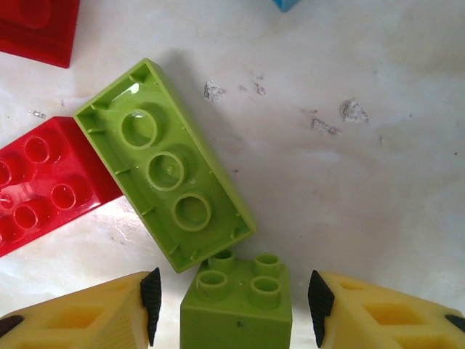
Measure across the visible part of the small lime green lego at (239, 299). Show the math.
Physical span ~ 3.2 cm
Edges: (183, 299), (290, 299)
Apparent span = 290 - 183 = 107 px
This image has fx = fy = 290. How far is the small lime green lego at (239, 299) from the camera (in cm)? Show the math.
Distance = focal length * physical span / apparent span = 290 * 3.2 / 107 = 8.7 cm
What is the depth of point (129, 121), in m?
0.094
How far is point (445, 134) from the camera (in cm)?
9.1
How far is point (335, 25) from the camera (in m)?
0.090
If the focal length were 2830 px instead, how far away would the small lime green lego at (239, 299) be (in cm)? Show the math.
Distance = focal length * physical span / apparent span = 2830 * 3.2 / 107 = 84.6 cm
